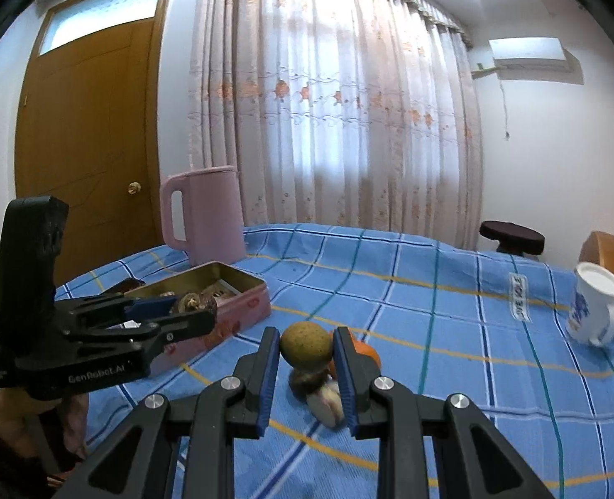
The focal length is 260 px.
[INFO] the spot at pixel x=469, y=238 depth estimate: 2.1 m.
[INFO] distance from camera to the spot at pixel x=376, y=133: 1.4 m.
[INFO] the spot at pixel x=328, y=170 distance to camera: 1.3 m.
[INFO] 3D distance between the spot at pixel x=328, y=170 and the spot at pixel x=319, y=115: 0.3 m.
